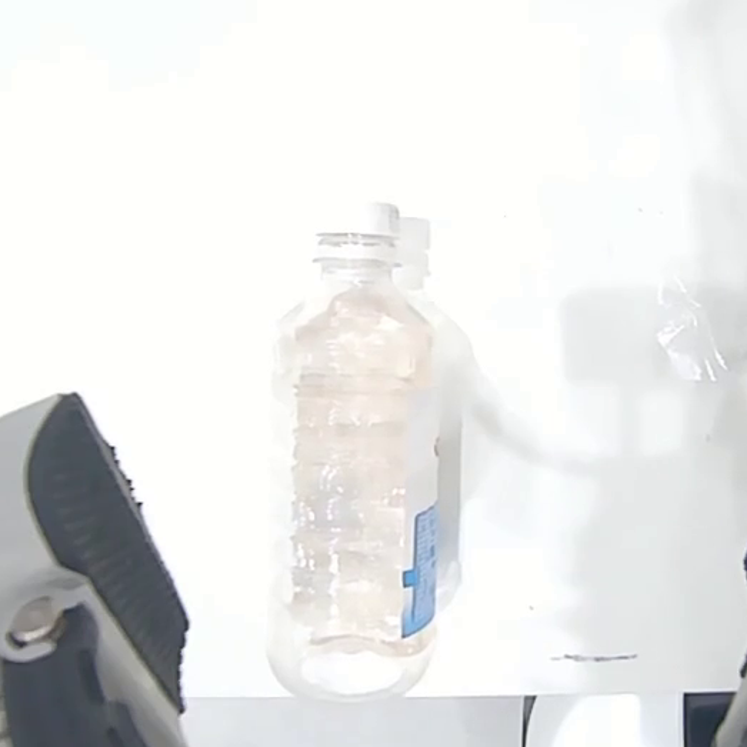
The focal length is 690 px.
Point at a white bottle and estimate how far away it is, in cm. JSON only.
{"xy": [356, 366], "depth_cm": 25.2}
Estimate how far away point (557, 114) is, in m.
0.260
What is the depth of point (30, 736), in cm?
7.2
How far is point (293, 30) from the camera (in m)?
0.265
